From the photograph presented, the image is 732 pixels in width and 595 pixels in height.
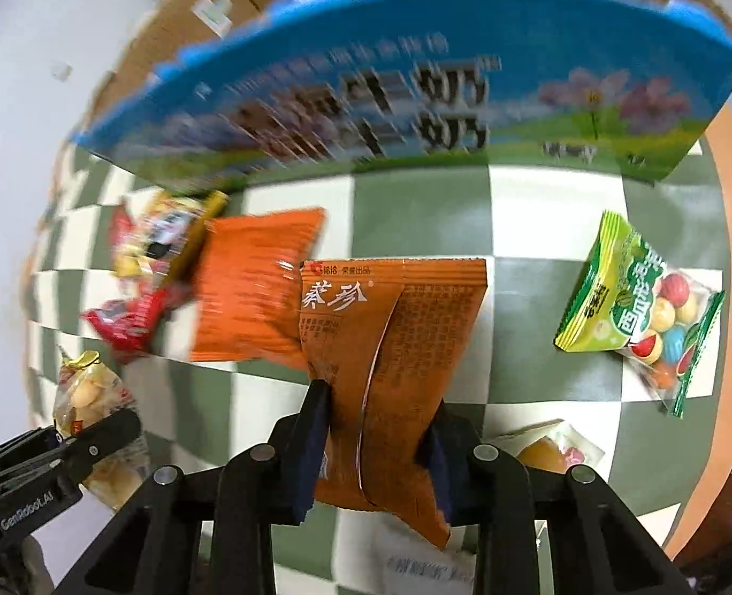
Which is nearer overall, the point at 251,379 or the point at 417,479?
the point at 417,479

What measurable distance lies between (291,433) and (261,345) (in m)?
0.10

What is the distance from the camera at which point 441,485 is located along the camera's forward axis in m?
0.07

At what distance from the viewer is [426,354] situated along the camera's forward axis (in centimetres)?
9.2

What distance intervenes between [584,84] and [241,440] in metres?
0.28

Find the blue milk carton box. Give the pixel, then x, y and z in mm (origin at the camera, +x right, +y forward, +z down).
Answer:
(428, 86), at (26, 119, -90)

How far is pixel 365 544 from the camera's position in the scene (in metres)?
0.17

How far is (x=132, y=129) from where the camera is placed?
0.14 meters

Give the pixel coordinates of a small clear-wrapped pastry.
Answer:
(551, 450)

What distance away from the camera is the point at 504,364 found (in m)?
0.16

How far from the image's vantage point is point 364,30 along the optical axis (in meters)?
0.09

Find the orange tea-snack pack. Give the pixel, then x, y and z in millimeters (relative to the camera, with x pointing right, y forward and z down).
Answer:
(396,349), at (9, 97, 15)

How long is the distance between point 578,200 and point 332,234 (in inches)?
5.62

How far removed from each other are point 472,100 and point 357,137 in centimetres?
6.5

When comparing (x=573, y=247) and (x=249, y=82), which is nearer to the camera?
(x=249, y=82)

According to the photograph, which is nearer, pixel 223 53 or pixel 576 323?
pixel 223 53

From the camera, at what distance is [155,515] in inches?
1.90

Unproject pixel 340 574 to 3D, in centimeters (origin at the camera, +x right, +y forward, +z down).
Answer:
(-1.9, 16.7, 18.9)

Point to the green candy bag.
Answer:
(637, 306)

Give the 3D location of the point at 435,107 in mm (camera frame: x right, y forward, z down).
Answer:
(32, 133, -88)

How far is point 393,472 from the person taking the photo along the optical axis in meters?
0.10
